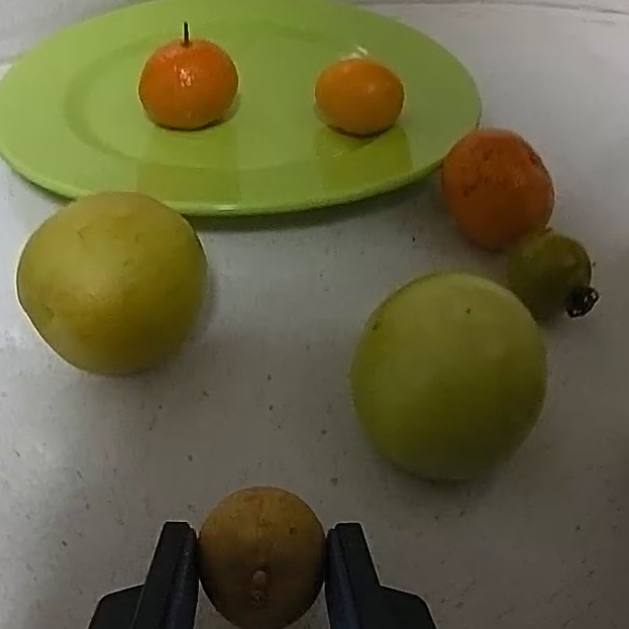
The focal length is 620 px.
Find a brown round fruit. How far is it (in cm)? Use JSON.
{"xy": [265, 534], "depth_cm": 11.0}
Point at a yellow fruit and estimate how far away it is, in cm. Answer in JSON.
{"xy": [113, 275], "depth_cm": 14.0}
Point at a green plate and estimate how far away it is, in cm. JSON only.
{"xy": [68, 124], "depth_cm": 23.7}
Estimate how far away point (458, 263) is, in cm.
20.4
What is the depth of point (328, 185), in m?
0.201
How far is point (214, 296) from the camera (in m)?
0.192
